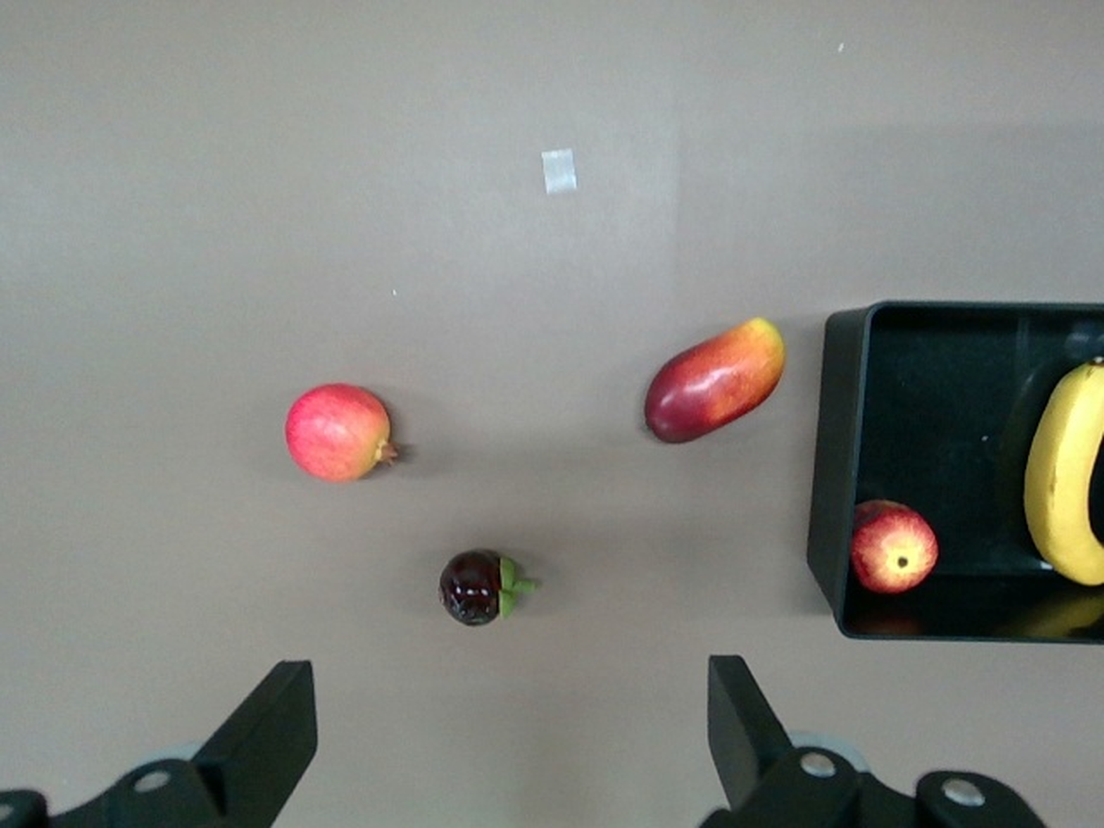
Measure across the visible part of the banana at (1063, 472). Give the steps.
True span ≈ 15.9 cm
Endpoints: (1063, 378), (1063, 575)
Span in the image = 575 − 378 = 197 px
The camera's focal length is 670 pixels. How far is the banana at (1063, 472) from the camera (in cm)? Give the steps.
Distance = focal length × true span ÷ span in the image = 670 × 15.9 ÷ 197 = 54.1 cm
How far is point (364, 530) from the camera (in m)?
0.579
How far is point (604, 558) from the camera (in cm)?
57.5
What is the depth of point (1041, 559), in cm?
56.4
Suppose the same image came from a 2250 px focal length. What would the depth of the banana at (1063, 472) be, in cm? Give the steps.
Distance = focal length × true span ÷ span in the image = 2250 × 15.9 ÷ 197 = 181.6 cm
